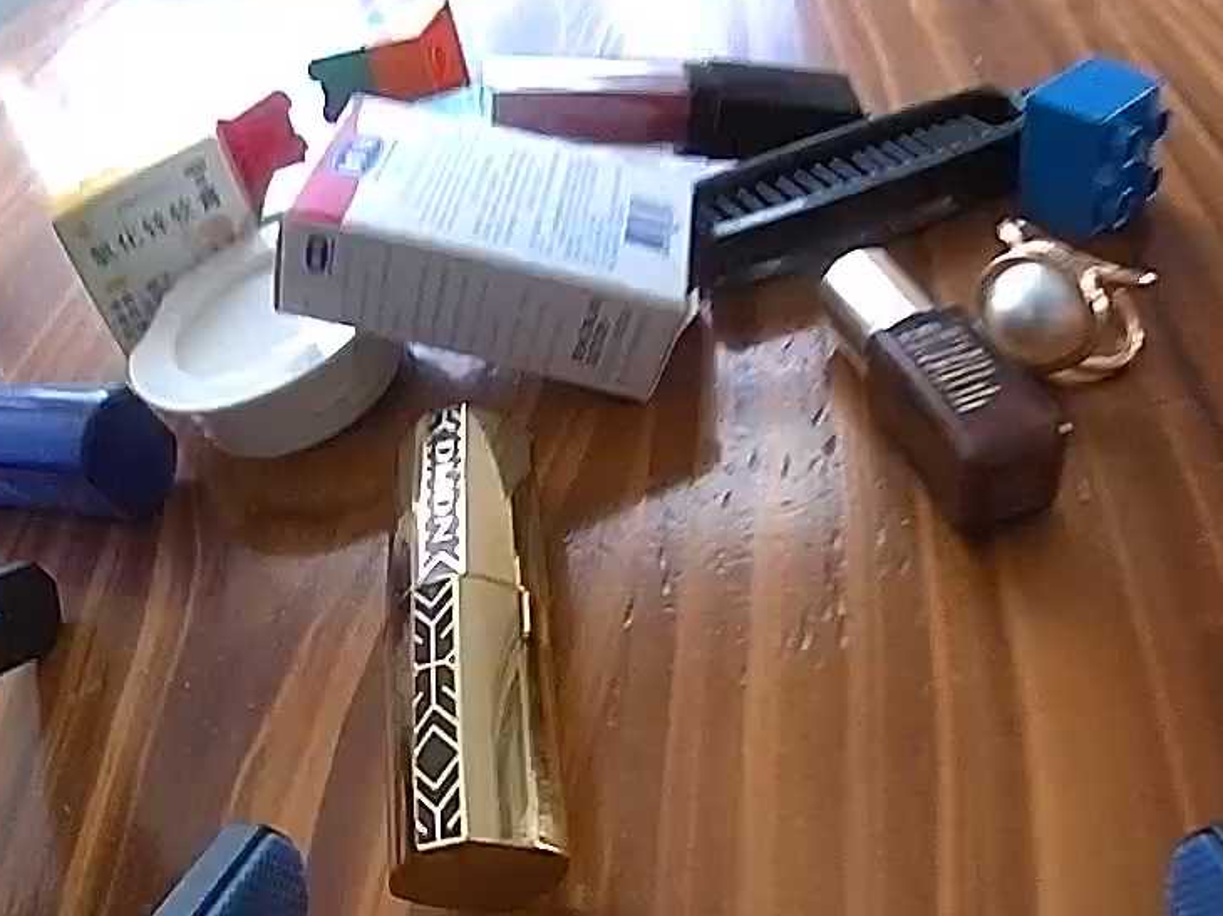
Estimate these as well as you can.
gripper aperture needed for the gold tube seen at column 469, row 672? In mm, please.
21 mm
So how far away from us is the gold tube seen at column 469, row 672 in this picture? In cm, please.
The gold tube seen at column 469, row 672 sits about 13.3 cm away.
